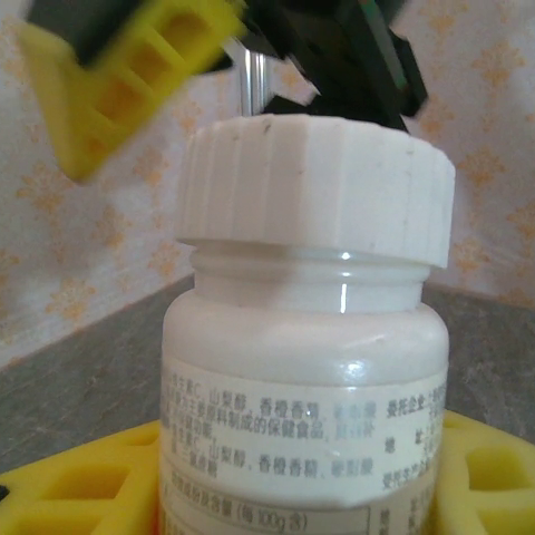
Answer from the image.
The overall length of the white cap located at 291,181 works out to 1.5 inches.
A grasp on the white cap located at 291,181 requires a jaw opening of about 0.6 inches.
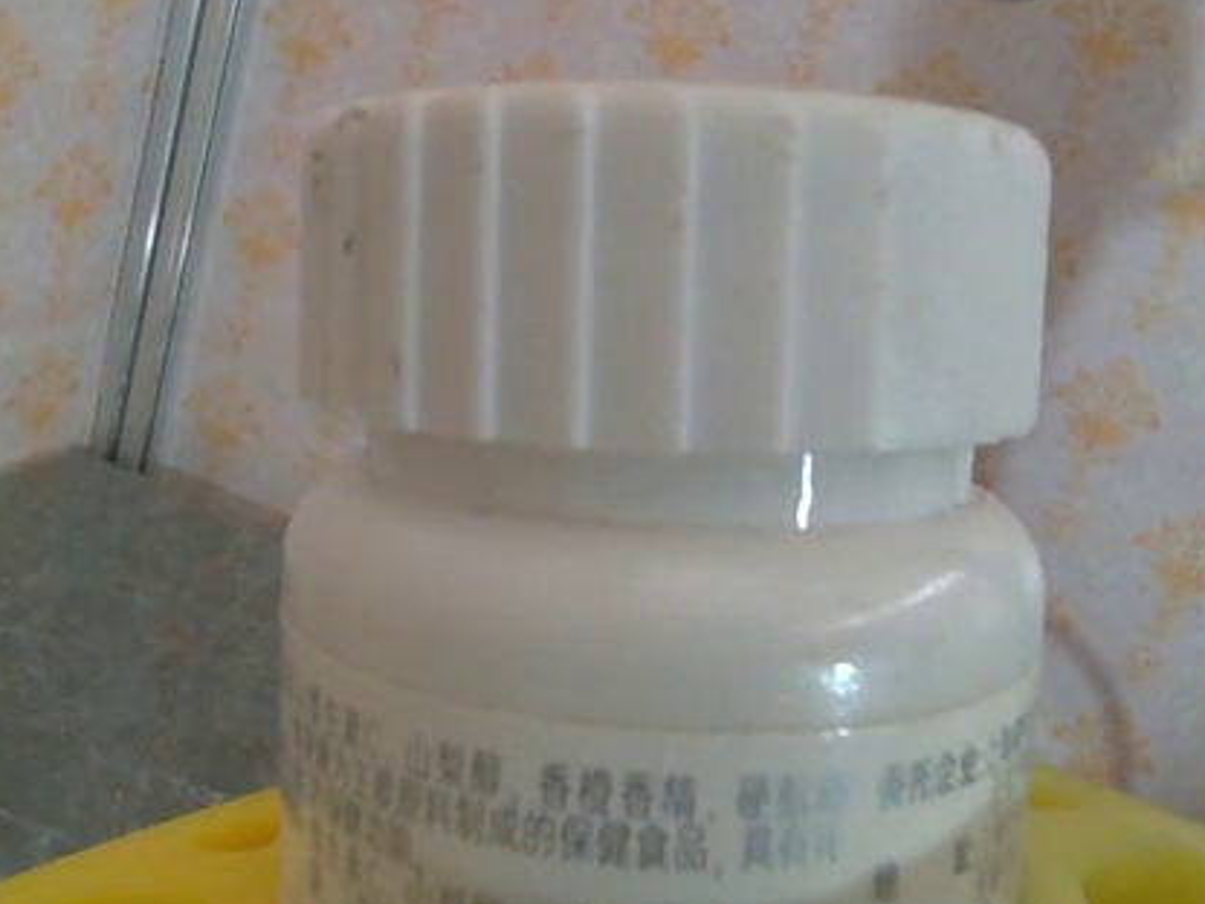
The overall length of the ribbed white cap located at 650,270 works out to 1.7 inches.
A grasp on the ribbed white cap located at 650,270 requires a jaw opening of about 0.7 inches.
